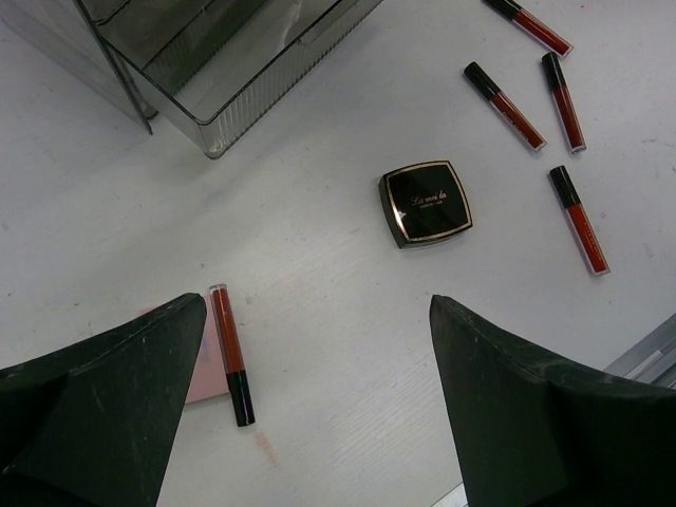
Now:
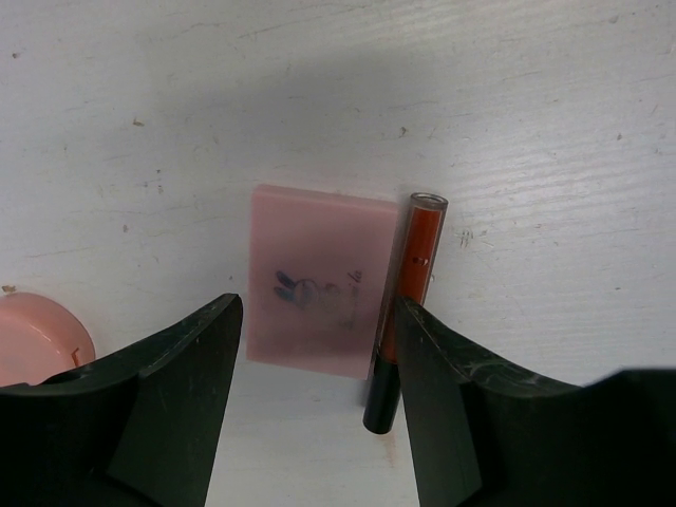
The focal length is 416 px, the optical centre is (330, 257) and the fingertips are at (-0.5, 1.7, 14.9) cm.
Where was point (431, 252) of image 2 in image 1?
[228, 308]
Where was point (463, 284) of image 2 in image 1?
[258, 322]
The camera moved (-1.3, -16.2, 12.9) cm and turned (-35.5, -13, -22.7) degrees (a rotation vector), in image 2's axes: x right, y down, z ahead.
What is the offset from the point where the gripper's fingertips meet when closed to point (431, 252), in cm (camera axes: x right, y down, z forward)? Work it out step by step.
Same point in image 1: (228, 308)
Lens distortion: small
Without the rotation = (228, 308) rotated by (35.5, 13, 22.7) degrees = (361, 9)
Shift in y = 9 - 252 = -243 px
Pixels from centre = 9 - 257 = -248 px
Depth = (focal length × move down - pixels from centre × move ahead) / shift = (416 × (-16.2) - (-248) × 12.9) / (-243) = (-6739.2 - (-3199.2)) / (-243) = -3540 / (-243) = 14.6 cm
Right of the camera = (x - centre x) × depth / focal length = (431 - 330) × 14.6 / 416 = 3.5 cm
Down from the camera = (y - centre y) × depth / focal length = (252 - 257) × 14.6 / 416 = -0.2 cm
From the fingertips = (right, down, depth) - fingertips = (3.5, -0.2, 14.6) - (-0.5, 1.7, 14.9) = (4.0, -1.9, -0.3) cm
If I closed now, would that point be between the fingertips? maybe
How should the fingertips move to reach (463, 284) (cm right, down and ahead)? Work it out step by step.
Same point in image 1: (258, 322)
Lens distortion: small
Without the rotation = (258, 322) rotated by (35.5, 13, 22.7) degrees = (386, 38)
Shift in y = 38 - 284 = -246 px
Pixels from centre = 38 - 257 = -219 px
Depth = (focal length × move down - pixels from centre × move ahead) / shift = (416 × (-16.2) - (-219) × 12.9) / (-246) = (-6739.2 - (-2825.1)) / (-246) = -3914.1 / (-246) = 15.9 cm
Right of the camera = (x - centre x) × depth / focal length = (463 - 330) × 15.9 / 416 = 5.1 cm
Down from the camera = (y - centre y) × depth / focal length = (284 - 257) × 15.9 / 416 = 1.0 cm
From the fingertips = (right, down, depth) - fingertips = (5.1, 1.0, 15.9) - (-0.5, 1.7, 14.9) = (5.6, -0.7, 1.0) cm
If I closed now, would that point be between the fingertips? no
